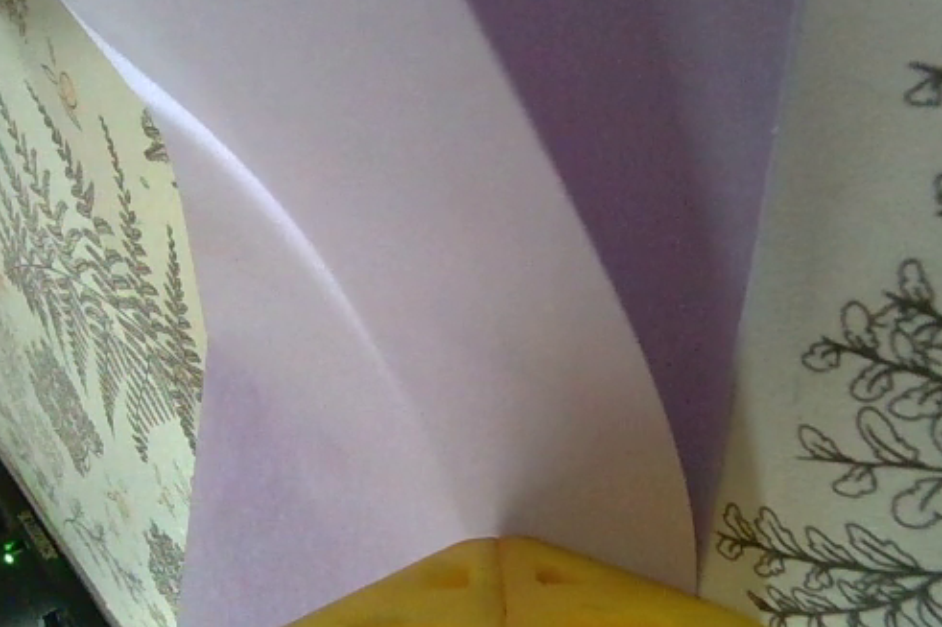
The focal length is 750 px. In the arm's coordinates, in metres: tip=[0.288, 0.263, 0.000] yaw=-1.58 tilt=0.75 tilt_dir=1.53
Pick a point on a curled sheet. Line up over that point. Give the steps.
Curled sheet: pixel (457, 177)
Where the gripper would land: (511, 572)
Error right in the image ≈ -0.006 m
Error up in the image ≈ 0.050 m
Image right, in the arm's axes = (cos(yaw), sin(yaw)) = (cos(-1.58), sin(-1.58)) = (-0.009, -1.000)
Image up, in the arm's axes = (-sin(yaw), cos(yaw)) = (1.000, -0.009)
Move = error right · image right + error up · image up = -0.006 · (-0.009, -1.000) + 0.050 · (1.000, -0.009) = (0.050, 0.006) m
Target = tip + move = (0.288, 0.263) + (0.050, 0.006) = (0.338, 0.269) m
Length of the move = √(0.050² + 0.006²) = 0.050 m
Lined up already (within 0.02 m)? 0.050 ≥ 0.02, so no
